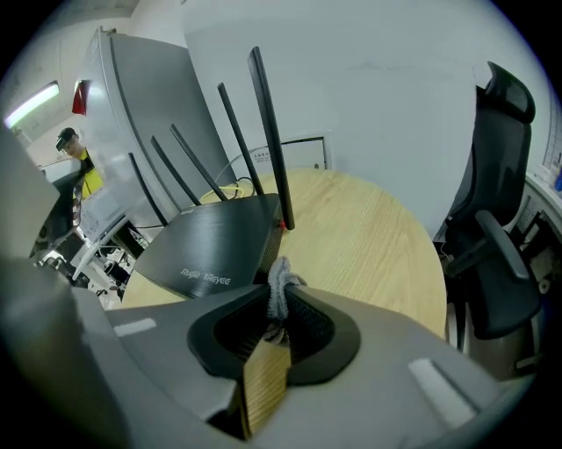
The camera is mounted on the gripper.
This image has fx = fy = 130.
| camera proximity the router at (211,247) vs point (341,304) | Point (341,304) |
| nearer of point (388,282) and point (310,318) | Point (310,318) |
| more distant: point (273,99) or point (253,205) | Point (273,99) |
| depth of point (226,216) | 0.183 m |
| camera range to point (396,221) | 0.150 m |
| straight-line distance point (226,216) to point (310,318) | 0.164 m |
